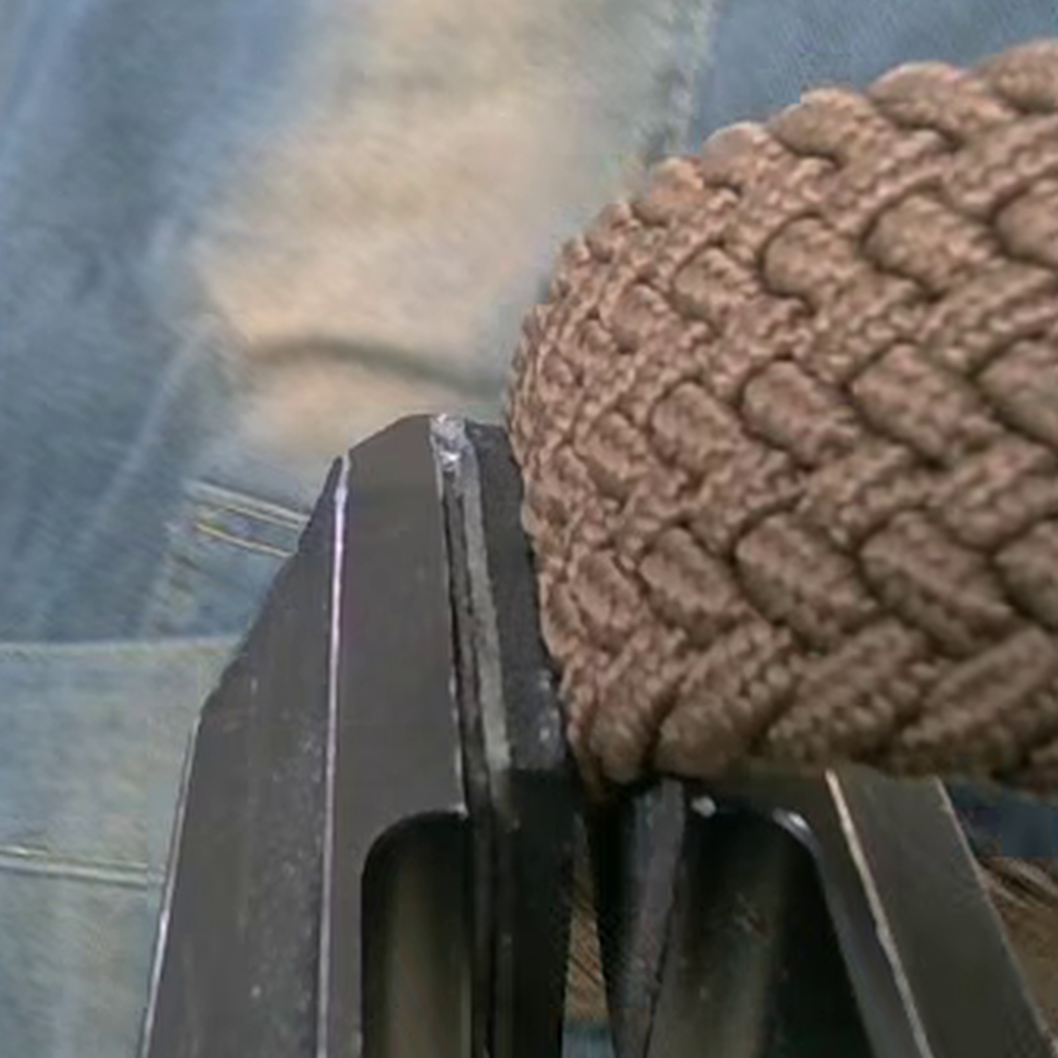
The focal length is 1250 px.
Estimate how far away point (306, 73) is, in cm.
28.5
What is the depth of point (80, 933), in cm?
22.0
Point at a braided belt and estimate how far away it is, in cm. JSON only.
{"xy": [1015, 491], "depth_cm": 5.5}
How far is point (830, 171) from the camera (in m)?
0.06
